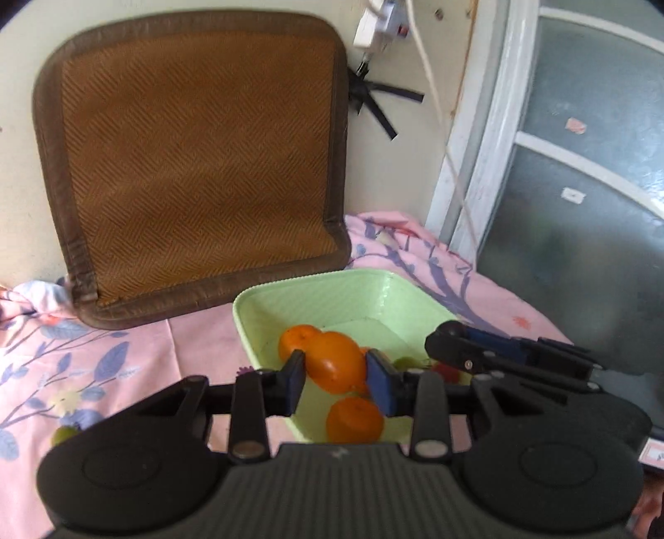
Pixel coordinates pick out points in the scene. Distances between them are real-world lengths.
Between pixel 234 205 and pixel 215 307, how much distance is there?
13.1 centimetres

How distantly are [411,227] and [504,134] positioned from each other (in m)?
0.252

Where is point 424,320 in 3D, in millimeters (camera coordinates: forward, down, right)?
(285, 33, 80)

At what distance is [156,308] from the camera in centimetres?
28.0

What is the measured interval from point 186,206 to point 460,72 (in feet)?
1.757

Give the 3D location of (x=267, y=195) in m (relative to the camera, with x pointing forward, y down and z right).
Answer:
(0.371, -0.113, -0.092)

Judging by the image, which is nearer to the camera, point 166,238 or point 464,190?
point 166,238

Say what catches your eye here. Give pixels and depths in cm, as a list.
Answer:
- brown woven cushion (195,166): 30.0 cm
- oval orange fruit (338,367): 13.9 cm
- light green tray (291,290): 27.5 cm

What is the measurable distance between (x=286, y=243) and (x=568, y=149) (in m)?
0.479

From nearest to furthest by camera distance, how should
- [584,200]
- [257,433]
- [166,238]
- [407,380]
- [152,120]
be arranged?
[257,433] → [407,380] → [152,120] → [166,238] → [584,200]

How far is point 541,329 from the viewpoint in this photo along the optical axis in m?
0.366

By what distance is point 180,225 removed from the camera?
32.8 cm

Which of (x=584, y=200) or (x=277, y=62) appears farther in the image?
(x=584, y=200)

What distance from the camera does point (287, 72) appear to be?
295mm

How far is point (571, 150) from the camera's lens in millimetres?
364

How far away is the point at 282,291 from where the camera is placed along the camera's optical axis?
0.270 m

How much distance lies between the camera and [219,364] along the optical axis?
9.49 inches

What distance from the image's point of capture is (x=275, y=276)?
1.193 feet
